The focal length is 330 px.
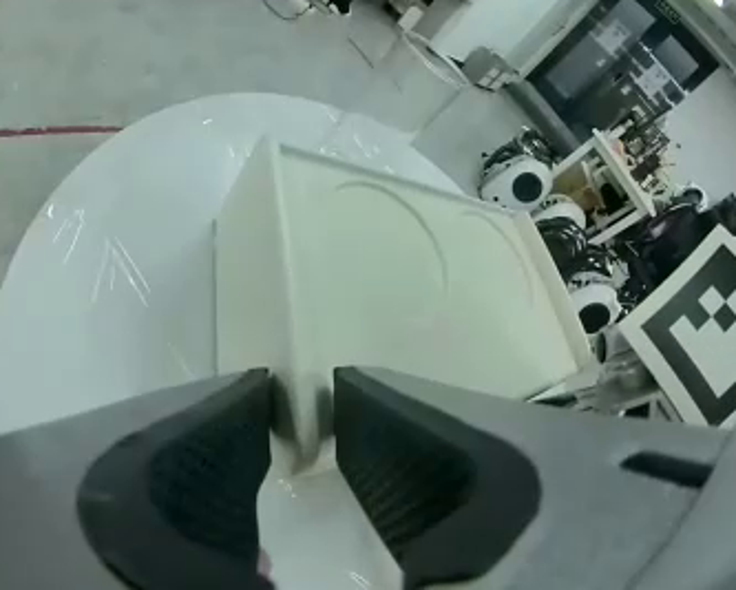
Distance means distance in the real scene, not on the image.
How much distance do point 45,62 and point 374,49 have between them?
2.375m

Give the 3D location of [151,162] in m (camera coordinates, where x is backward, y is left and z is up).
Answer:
(-0.175, 0.140, 0.082)

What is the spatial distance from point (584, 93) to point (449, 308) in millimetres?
6366

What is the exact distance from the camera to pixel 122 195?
0.160 metres

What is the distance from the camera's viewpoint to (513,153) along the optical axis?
2.128 metres

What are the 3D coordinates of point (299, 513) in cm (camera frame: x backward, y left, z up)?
(-17.6, 3.2, -12.3)

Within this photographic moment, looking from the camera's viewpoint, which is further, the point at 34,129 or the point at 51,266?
the point at 34,129

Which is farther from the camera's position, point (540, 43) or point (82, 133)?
point (540, 43)

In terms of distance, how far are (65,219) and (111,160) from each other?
2.00 inches

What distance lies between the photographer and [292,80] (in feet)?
4.719

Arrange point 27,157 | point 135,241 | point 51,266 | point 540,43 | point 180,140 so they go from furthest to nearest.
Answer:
1. point 540,43
2. point 27,157
3. point 180,140
4. point 135,241
5. point 51,266

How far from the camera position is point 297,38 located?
164.3cm

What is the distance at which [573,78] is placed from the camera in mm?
4457

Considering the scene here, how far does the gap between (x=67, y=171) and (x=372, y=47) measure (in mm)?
2504

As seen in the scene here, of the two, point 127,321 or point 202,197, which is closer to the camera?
point 127,321

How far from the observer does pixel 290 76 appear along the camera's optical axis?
1444 millimetres

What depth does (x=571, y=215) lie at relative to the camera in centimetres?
192.2

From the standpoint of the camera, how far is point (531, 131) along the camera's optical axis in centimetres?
225.3

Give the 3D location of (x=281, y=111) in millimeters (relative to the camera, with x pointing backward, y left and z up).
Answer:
(-270, 76, 169)

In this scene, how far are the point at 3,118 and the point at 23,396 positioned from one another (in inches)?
44.73

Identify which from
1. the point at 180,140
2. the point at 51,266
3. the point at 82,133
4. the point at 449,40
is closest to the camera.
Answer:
the point at 51,266

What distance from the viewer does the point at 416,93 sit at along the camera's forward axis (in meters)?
0.216

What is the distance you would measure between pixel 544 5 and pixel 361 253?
203.79 inches
